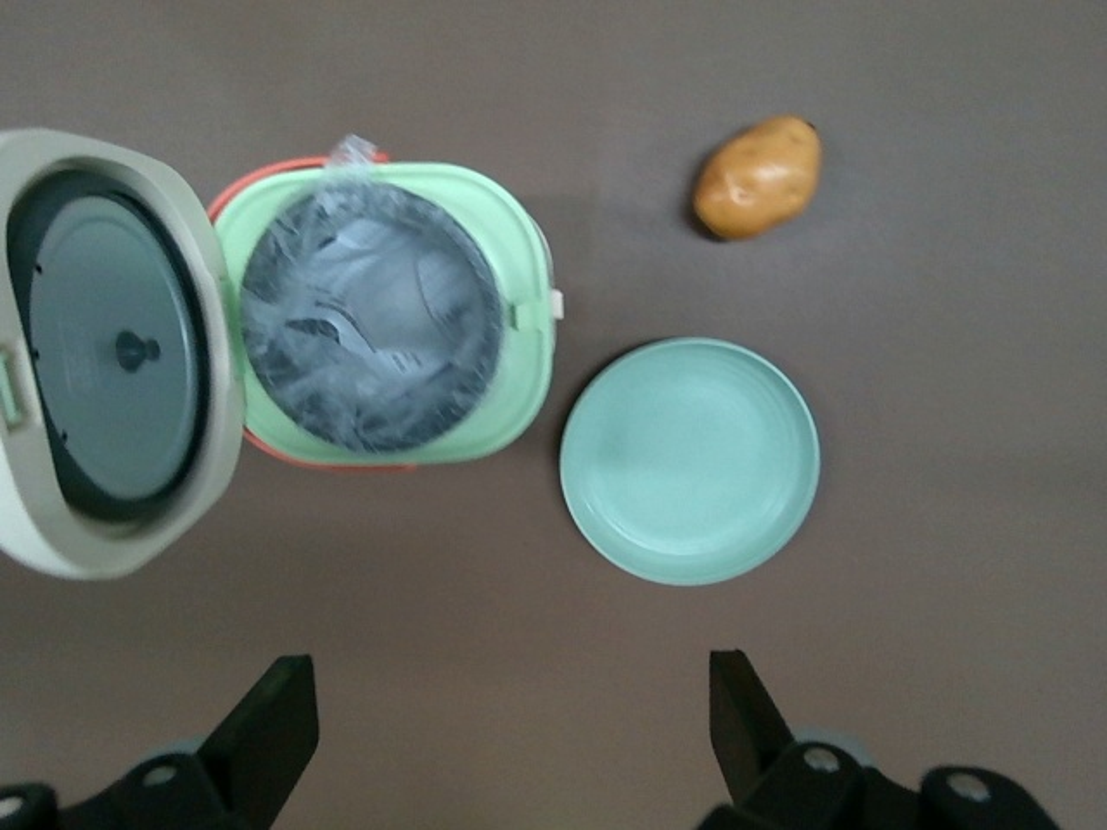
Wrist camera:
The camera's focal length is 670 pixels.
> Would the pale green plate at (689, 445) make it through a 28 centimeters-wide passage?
yes
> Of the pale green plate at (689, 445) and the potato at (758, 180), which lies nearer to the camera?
the potato
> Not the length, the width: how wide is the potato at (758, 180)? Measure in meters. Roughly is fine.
0.06 meters
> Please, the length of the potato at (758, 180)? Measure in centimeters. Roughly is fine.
9 centimeters
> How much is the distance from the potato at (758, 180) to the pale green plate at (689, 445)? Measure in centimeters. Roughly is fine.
20 centimeters
